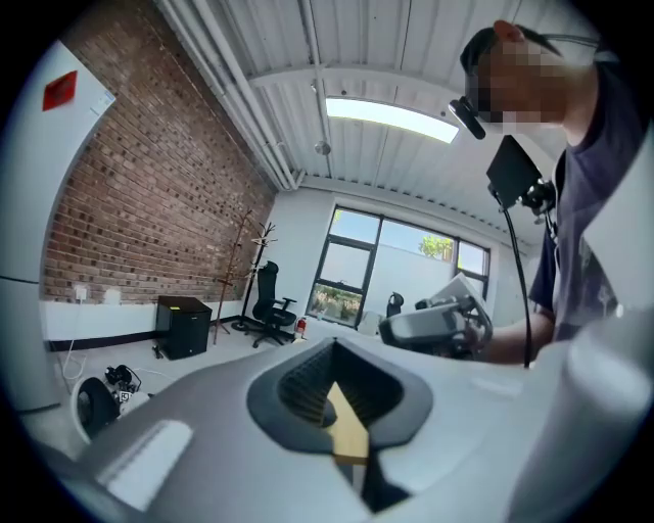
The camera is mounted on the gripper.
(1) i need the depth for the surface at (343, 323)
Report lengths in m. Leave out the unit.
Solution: 2.602
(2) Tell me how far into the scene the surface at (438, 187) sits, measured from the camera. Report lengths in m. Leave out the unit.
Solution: 2.036
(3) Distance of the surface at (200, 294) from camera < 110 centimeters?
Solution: No.
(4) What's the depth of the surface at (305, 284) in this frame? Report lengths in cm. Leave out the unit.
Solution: 251.9
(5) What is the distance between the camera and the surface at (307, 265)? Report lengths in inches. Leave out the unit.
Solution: 101.2
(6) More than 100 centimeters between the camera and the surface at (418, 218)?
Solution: Yes.
